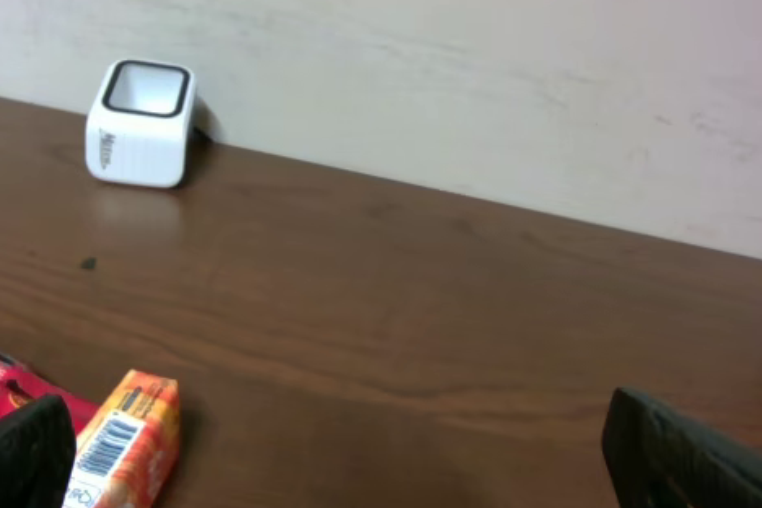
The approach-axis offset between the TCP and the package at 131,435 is 0.090 m.
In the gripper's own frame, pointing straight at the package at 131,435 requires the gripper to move down.
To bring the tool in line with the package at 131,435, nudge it left.
